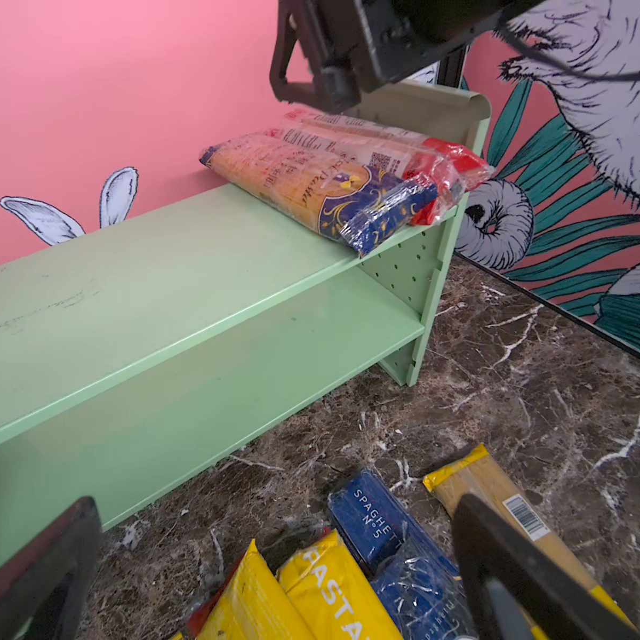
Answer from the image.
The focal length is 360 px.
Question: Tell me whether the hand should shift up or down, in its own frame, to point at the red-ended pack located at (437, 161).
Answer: up

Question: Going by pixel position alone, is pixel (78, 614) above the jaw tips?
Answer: no

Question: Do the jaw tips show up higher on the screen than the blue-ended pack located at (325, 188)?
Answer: no

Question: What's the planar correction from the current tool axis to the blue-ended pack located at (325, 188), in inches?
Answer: right 1.9, then up 1.5

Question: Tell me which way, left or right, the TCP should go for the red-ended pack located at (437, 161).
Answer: right

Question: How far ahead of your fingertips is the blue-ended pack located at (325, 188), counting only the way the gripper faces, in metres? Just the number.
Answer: 0.252

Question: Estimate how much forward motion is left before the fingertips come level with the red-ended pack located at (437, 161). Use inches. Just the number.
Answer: 9.5

